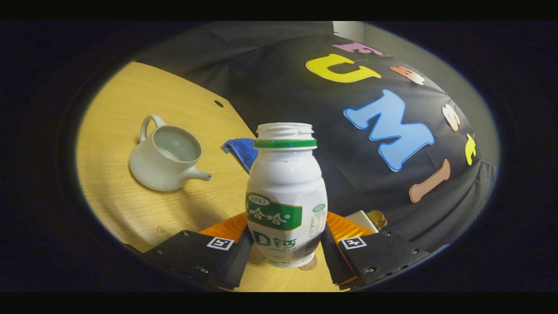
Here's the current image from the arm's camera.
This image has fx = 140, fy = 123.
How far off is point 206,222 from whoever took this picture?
Approximately 13.2 cm.
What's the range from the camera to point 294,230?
Somewhere near 7.7 cm.
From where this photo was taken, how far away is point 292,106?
Roughly 50.5 cm.
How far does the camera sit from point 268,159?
It's 8.3 cm away.
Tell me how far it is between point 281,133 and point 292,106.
About 48.0 cm, straight-line.
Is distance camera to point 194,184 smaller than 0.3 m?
Yes
